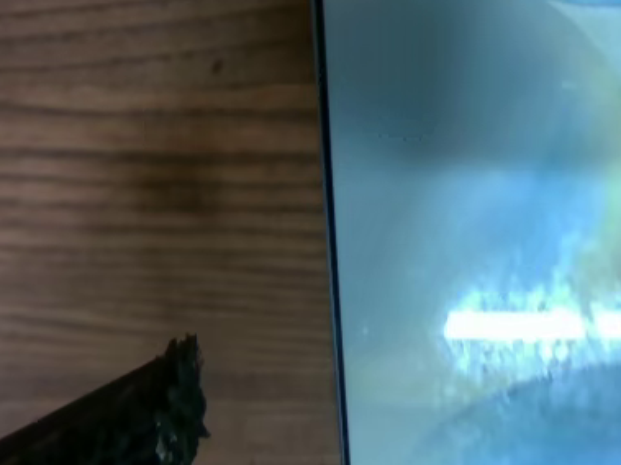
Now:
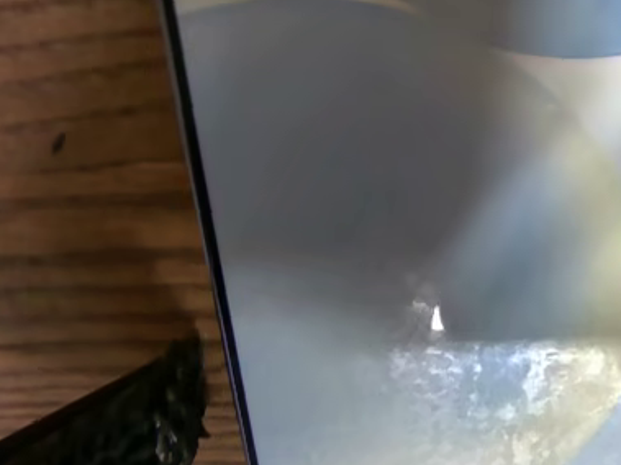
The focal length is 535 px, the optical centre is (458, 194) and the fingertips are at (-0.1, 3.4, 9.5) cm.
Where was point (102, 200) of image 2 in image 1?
[242, 112]
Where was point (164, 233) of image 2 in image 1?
[284, 139]
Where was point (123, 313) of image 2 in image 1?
[244, 206]
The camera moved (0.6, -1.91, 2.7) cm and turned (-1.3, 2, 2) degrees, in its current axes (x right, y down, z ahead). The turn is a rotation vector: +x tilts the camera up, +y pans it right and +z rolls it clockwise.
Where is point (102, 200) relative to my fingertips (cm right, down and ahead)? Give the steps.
In image 1: (242, 112)
Lens distortion: small
With the camera's turn undone = (242, 112) rotated by (1.3, -2, -2) degrees = (216, 106)
Parallax in x = 216 - 102 = 114 px
Pixels from centre = 216 - 458 = -242 px
Depth = (focal length * move right - pixels from centre * move ahead) / parallax = (535 * 0.6 - (-242) * 2.7) / 114 = (321 - (-653.4)) / 114 = 974.4 / 114 = 8.5 cm
Right of the camera = (x - centre x) * depth / focal length = (102 - 458) * 8.5 / 535 = -5.7 cm
Down from the camera = (y - centre y) * depth / focal length = (200 - 194) * 8.5 / 535 = 0.1 cm
Offset = (right, down, depth) - fingertips = (-5.7, 0.1, 8.5) - (-0.1, 3.4, 9.5) = (-5.6, -3.3, -1.0) cm
Between the fingers? no
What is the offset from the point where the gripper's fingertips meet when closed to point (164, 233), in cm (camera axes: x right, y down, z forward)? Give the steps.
In image 1: (284, 139)
Lens distortion: small
With the camera's turn undone = (284, 139) rotated by (1.3, -2, -2) degrees = (261, 132)
Parallax in y = 132 - 233 = -101 px
Pixels from centre = 132 - 194 = -62 px
Depth = (focal length * move down - pixels from centre * move ahead) / parallax = (535 * (-1.91) - (-62) * 2.7) / (-101) = (-1021.85 - (-167.4)) / (-101) = -854.45 / (-101) = 8.5 cm
Right of the camera = (x - centre x) * depth / focal length = (164 - 458) * 8.5 / 535 = -4.7 cm
Down from the camera = (y - centre y) * depth / focal length = (233 - 194) * 8.5 / 535 = 0.6 cm
Offset = (right, down, depth) - fingertips = (-4.7, 0.6, 8.5) - (-0.1, 3.4, 9.5) = (-4.6, -2.8, -1.0) cm
Between the fingers? no
